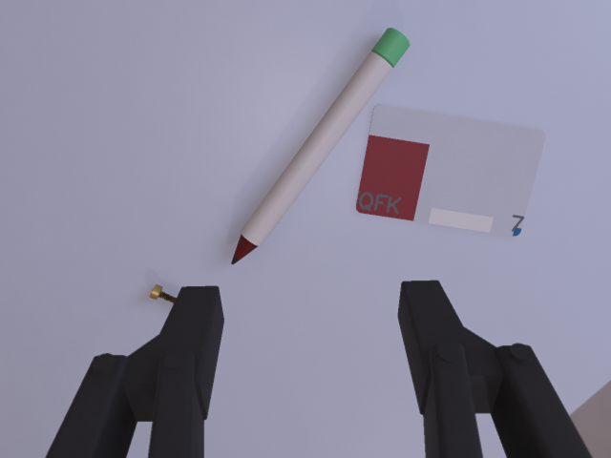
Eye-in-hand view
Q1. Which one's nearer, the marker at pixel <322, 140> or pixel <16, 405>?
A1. the marker at pixel <322, 140>

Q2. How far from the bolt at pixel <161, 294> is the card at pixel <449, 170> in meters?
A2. 0.158 metres

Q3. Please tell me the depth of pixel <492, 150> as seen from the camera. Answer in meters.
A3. 0.240 metres

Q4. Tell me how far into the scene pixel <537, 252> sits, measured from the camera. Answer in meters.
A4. 0.254 metres

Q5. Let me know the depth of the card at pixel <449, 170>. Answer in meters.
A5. 0.242 metres

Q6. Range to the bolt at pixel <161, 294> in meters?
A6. 0.251 metres

